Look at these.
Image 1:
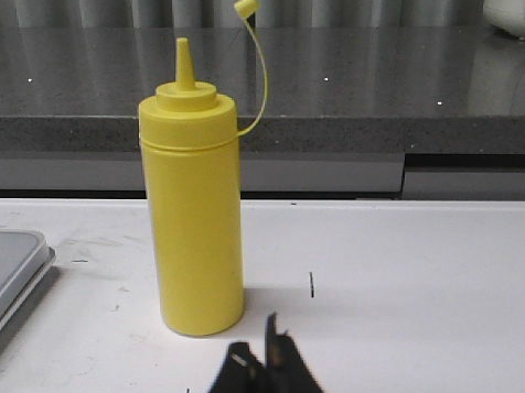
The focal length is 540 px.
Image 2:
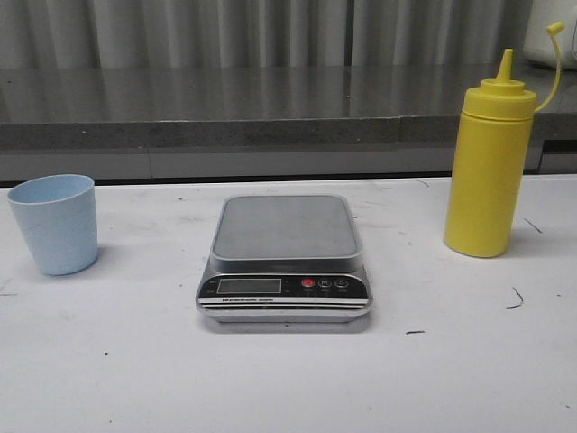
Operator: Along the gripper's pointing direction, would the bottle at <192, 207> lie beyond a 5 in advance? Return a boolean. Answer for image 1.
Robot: true
